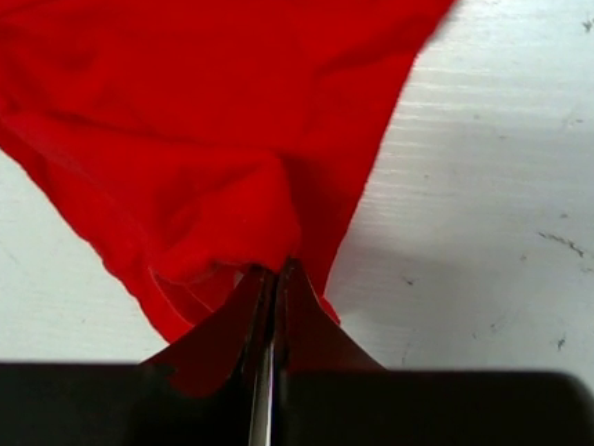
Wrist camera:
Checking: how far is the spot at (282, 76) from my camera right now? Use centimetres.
18.0 cm.
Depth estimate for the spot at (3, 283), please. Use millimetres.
244 mm.
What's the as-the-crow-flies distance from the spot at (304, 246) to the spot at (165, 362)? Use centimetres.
12.0 cm.
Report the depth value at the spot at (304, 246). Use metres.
0.196 m.
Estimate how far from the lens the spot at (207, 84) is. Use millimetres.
188 mm.
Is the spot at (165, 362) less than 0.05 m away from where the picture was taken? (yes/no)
No.
